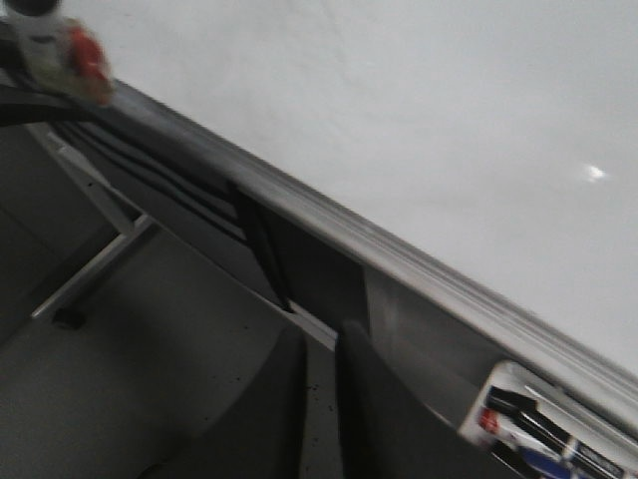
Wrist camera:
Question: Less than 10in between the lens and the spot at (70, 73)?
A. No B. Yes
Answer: B

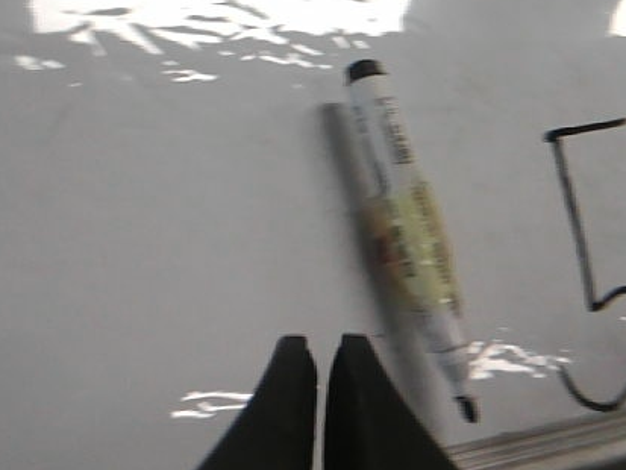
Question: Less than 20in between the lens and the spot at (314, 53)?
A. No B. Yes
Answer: B

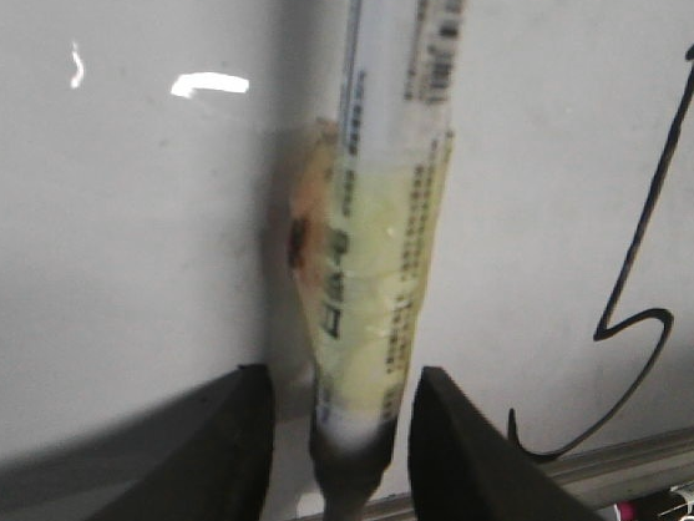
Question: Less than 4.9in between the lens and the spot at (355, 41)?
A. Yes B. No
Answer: A

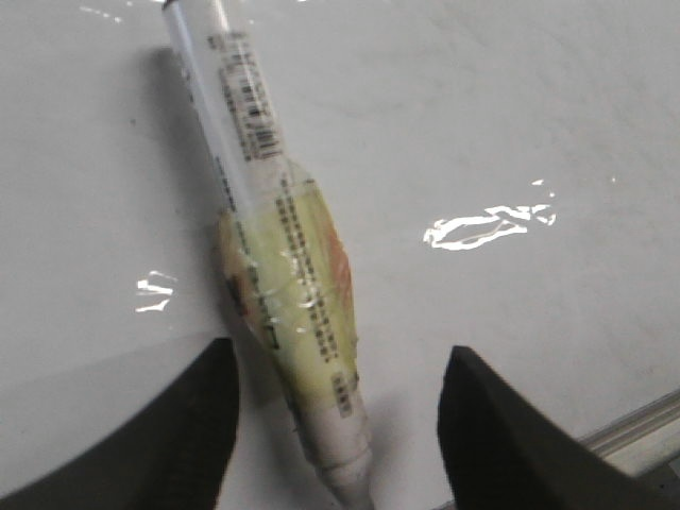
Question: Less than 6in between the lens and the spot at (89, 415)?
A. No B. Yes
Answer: B

